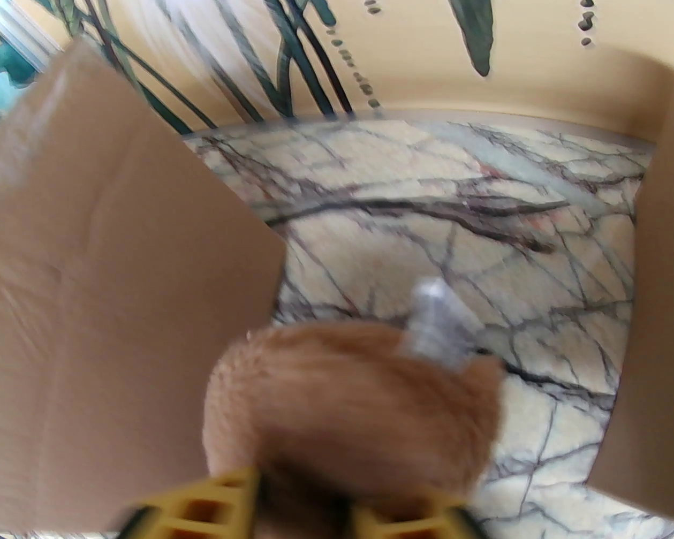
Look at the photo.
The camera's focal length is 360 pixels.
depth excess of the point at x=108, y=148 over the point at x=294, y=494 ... 5 cm
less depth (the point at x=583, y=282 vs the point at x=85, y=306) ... The point at x=85, y=306
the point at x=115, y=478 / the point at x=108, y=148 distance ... 16 cm
